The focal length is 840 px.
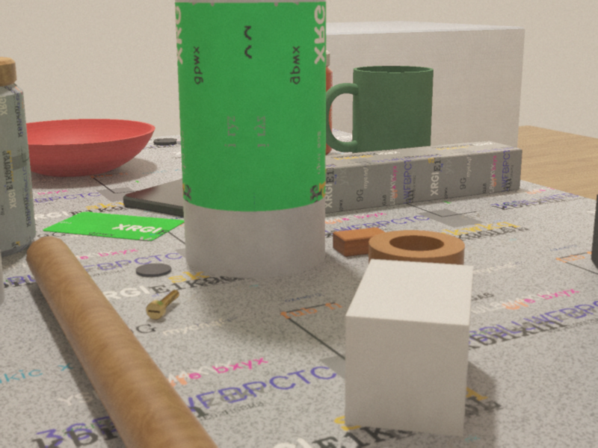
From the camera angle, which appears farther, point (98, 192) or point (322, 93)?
point (98, 192)

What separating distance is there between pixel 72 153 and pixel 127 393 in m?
0.45

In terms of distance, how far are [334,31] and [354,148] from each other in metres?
0.97

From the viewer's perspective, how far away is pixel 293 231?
0.49 meters

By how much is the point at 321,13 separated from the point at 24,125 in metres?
0.20

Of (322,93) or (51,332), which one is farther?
(322,93)

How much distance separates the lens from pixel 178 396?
29.7cm

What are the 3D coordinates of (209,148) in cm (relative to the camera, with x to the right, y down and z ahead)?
(-5.0, -4.2, 47.3)

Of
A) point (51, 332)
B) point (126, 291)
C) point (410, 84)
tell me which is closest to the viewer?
point (51, 332)

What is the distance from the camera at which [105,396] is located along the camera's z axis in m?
0.31

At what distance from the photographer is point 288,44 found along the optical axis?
457 millimetres

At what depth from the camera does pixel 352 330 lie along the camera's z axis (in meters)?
0.31

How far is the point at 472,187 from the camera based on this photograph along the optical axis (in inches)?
26.72

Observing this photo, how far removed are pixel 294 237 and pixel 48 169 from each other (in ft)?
1.09

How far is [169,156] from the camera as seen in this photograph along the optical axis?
2.786 ft

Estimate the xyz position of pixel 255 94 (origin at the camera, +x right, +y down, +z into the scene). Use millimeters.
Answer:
(-24, -71, 459)

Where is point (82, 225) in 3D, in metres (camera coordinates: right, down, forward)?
(-0.154, 0.001, 0.597)

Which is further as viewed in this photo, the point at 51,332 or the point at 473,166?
the point at 473,166

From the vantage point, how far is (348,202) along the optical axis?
633mm

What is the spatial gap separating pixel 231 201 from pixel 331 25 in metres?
1.57

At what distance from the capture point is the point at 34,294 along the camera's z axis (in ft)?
1.52

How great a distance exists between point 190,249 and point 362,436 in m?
0.22

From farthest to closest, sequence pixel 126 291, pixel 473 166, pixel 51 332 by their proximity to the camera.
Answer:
1. pixel 473 166
2. pixel 126 291
3. pixel 51 332
